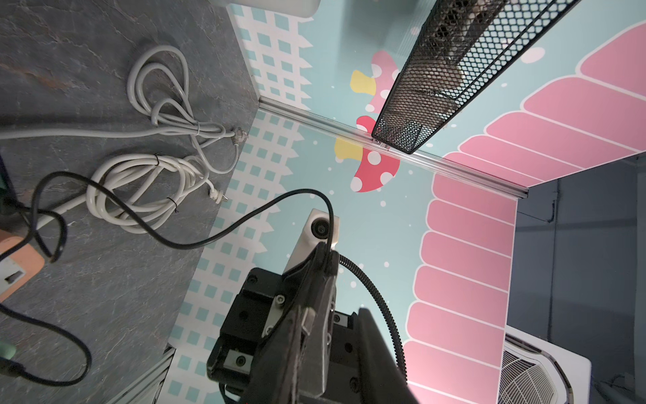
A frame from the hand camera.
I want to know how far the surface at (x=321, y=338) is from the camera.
0.117 m.
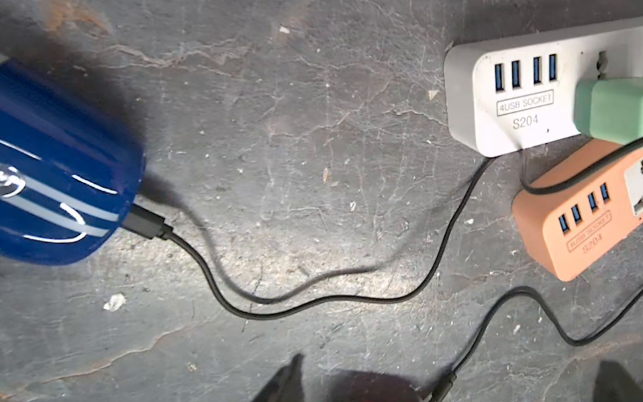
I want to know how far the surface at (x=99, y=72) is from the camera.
0.197 m.
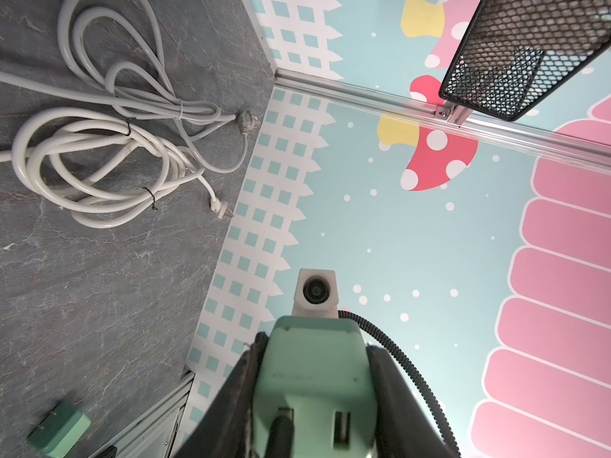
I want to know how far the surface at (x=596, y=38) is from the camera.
0.161 m.
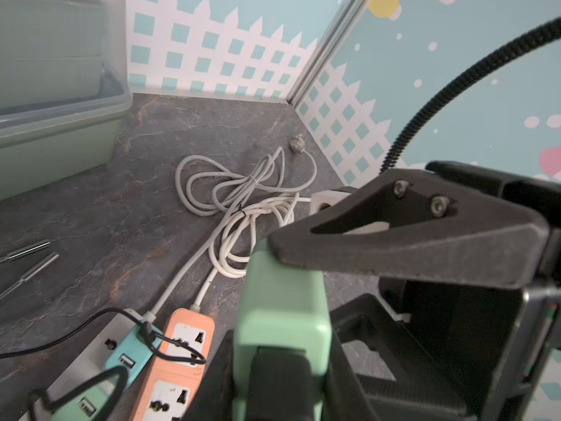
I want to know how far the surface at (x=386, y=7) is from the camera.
0.551 m.
